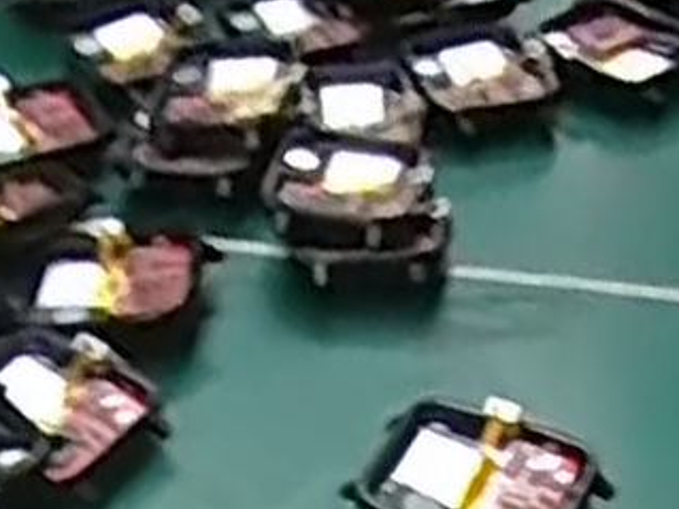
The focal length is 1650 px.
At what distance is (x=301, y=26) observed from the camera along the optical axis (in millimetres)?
492

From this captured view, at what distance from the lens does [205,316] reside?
38.6 cm

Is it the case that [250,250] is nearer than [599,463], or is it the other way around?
[599,463]

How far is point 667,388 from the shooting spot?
1.179 feet

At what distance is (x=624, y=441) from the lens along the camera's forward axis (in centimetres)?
34.8

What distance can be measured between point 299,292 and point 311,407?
3.9cm

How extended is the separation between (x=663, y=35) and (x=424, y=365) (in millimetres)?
152

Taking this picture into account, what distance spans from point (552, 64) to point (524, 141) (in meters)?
0.026

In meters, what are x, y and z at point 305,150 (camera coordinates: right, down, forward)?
(-0.008, -0.026, 0.412)

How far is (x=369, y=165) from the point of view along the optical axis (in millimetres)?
410

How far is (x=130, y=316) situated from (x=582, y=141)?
0.142 meters

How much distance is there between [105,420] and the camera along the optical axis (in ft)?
1.148

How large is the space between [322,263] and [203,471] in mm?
60

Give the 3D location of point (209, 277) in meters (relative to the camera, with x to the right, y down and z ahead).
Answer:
(-0.031, 0.006, 0.395)

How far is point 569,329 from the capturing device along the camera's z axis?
37.9 centimetres

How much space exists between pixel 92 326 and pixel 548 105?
0.489 ft

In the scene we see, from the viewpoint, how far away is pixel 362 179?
1.334 ft

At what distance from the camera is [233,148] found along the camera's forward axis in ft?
1.374

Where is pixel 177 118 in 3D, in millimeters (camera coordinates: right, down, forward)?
(-42, -35, 428)
